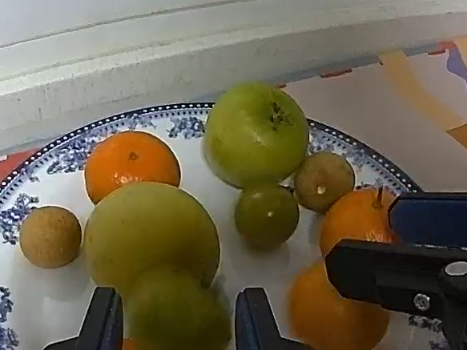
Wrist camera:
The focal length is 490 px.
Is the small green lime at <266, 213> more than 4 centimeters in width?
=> no
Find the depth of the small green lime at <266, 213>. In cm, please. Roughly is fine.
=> 20
